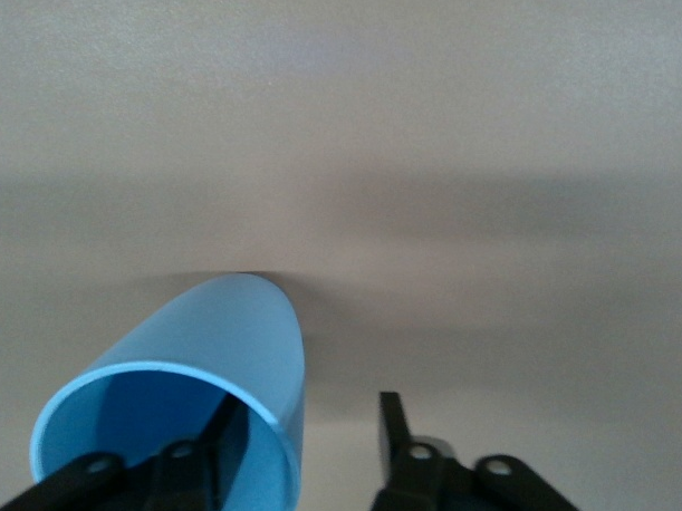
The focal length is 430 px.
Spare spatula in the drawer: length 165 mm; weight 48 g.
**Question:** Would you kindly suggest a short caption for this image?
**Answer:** Gripper finger inside a blue cup

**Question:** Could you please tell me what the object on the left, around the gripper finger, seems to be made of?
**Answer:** It seems to be made of plastic.

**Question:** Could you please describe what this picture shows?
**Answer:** A light blue cup lies on its side on a plain greyish surface, with one black gripper finger reaching into its open end and the other finger off to the right.

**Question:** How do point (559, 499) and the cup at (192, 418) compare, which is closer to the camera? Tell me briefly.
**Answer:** The nearer to the camera, of point (559, 499) and the cup at (192, 418), is point (559, 499).

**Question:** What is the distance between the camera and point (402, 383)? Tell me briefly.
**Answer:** Relative to the camera, point (402, 383) sits at a depth of 23.8 cm.

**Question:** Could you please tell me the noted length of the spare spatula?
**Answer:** The spare spatula's noted length is 165 mm.

